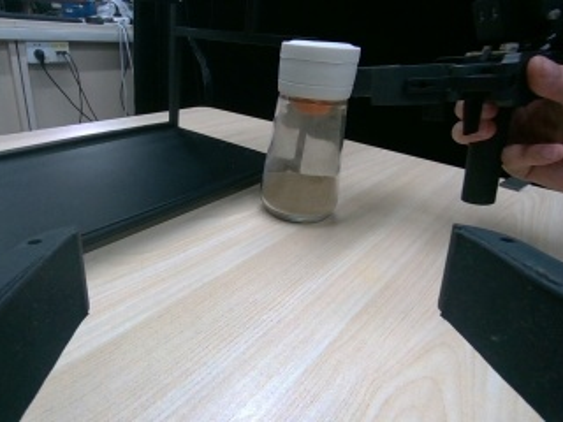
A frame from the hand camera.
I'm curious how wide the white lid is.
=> 3.7cm
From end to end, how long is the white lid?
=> 5.4cm
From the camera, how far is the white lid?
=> 25.9cm
